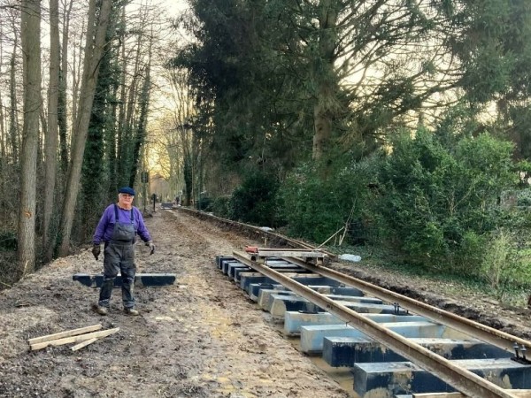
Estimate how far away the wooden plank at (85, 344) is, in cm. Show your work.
Endpoints: (71, 350), (97, 338)
Real size ~ 33.0 cm
Size in pixels = sqrt((97 - 71)**2 + (350 - 338)**2) = 29 px
Focal length ~ 490 px
Distance = focal length * real size / size in pixels = 490 * 33.0 / 29 = 557.6 cm
